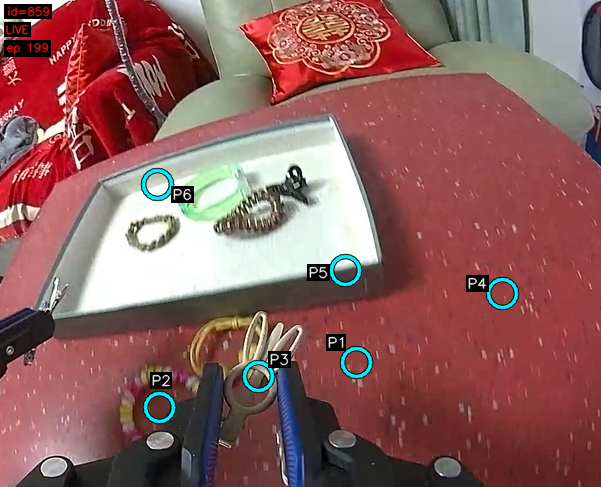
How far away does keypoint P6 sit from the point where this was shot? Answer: Looks like 392 mm.
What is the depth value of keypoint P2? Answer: It's roughly 201 mm from the lens.
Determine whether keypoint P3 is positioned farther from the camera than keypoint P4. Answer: no
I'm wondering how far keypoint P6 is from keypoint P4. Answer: I'd say 372 mm.
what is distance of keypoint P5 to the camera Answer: 210 mm or so.
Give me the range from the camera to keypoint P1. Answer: The depth is 202 mm.
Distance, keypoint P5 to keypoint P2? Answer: Roughly 151 mm in a straight line.
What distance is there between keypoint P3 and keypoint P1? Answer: I'd say 94 mm.
